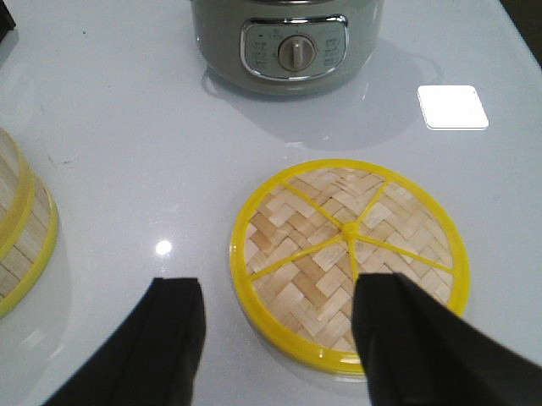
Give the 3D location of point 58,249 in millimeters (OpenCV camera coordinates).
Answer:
(-208, 55, 415)

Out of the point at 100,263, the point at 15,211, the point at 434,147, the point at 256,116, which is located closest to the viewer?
the point at 15,211

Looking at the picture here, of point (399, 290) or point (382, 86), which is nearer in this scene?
point (399, 290)

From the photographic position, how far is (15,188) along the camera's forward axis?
37.6cm

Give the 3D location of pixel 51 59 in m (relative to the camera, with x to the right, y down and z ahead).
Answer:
(-0.310, -0.191, 0.601)

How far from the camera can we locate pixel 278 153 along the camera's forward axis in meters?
0.491

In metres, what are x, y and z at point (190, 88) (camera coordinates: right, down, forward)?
(-0.104, -0.141, 0.562)

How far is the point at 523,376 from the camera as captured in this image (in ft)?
0.220

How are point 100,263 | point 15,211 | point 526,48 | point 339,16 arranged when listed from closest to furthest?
point 15,211 → point 100,263 → point 339,16 → point 526,48

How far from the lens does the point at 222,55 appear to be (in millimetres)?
503

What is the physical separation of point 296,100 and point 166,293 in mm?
474

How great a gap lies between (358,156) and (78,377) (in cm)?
44.2

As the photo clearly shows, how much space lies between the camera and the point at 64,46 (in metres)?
0.619

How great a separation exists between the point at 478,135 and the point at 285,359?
35.2cm

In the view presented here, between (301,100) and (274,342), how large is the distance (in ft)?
1.053

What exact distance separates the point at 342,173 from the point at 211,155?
156mm

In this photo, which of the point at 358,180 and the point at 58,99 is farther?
the point at 58,99

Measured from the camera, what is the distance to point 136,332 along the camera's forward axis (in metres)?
0.086

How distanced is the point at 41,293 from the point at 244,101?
31.8 cm

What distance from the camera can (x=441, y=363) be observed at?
7.7 centimetres

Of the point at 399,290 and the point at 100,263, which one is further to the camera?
the point at 100,263

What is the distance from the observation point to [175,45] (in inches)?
24.43

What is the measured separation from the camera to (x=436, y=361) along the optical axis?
7.9cm
